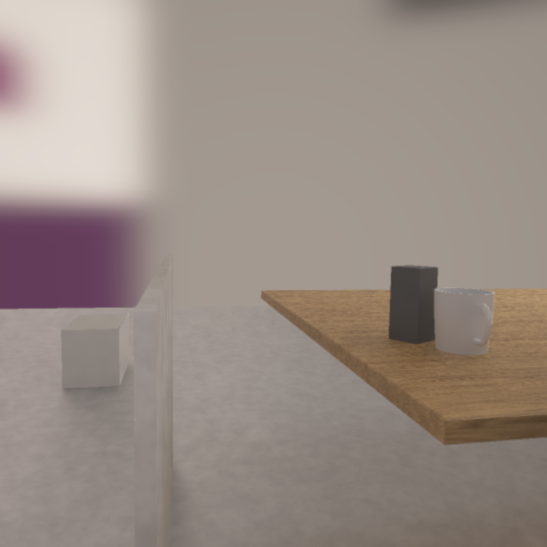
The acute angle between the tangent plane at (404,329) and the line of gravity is 0 deg.
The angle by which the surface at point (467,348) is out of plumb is 5 deg.
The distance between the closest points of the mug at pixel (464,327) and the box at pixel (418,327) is 2 cm.
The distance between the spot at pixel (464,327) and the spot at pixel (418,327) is 9 cm.
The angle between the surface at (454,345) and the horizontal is 85 deg.
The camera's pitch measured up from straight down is 85 deg.
